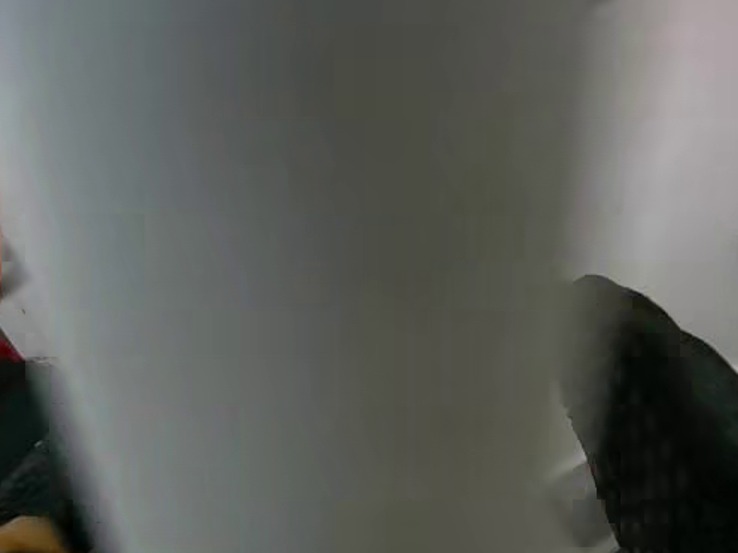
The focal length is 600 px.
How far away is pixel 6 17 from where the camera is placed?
51 mm

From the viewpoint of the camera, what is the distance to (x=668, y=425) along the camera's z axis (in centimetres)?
6.7

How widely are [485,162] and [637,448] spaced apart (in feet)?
0.132

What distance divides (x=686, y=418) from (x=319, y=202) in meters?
0.046

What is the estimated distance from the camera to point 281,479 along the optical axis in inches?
2.48

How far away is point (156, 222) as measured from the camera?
5.5cm

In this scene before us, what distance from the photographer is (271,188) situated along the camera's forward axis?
54 mm

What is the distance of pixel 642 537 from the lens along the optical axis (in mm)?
72

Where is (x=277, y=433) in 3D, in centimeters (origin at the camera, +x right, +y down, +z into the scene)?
(-1.0, 1.6, 6.1)

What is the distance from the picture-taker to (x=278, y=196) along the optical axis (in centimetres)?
5.4

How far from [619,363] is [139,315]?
54 mm

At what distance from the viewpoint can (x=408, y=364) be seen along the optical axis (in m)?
0.059

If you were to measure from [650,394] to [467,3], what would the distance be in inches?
1.83

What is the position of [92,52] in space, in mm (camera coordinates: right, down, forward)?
(-24, -19, 51)

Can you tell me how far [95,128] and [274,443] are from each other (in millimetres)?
35

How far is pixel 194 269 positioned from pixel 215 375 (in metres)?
0.011

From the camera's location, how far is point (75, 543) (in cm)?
6.4

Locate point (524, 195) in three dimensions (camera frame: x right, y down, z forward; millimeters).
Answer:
(14, -8, 57)
